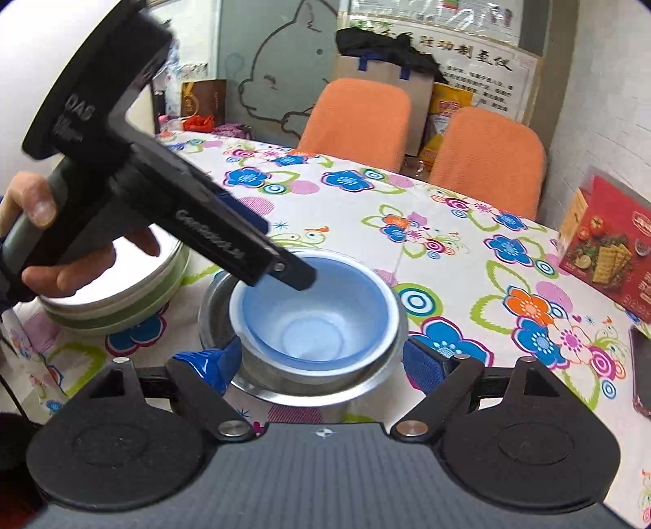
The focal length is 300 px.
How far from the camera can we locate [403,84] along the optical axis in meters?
1.006

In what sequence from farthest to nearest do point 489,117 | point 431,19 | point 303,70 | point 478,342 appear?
point 303,70 > point 431,19 > point 489,117 > point 478,342

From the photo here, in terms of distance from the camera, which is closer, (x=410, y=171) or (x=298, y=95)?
(x=410, y=171)

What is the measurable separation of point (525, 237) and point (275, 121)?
150.0 centimetres

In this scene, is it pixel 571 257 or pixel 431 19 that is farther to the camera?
pixel 431 19

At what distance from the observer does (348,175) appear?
504 millimetres

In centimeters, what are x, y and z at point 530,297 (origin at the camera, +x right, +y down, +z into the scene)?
(24.0, 3.7, 29.6)

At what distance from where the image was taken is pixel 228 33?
1.325 m

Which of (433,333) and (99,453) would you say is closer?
(99,453)

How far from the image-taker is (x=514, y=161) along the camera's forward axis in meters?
0.763

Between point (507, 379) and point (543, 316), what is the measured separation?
26.8 cm

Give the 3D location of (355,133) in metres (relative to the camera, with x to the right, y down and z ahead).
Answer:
(0.095, -0.421, 0.899)

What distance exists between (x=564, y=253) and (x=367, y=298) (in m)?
0.363

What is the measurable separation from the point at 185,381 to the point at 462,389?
7.5 centimetres

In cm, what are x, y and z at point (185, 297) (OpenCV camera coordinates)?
(-12.4, 2.8, 25.0)

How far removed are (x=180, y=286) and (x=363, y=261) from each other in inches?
7.27

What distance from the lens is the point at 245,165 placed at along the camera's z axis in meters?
0.505

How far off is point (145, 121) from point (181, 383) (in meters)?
0.570

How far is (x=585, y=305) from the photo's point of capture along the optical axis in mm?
291

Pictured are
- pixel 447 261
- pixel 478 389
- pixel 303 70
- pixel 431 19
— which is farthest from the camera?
pixel 303 70

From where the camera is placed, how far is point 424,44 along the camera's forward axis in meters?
1.003

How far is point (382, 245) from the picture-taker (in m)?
0.345

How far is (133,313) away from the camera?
0.203 meters
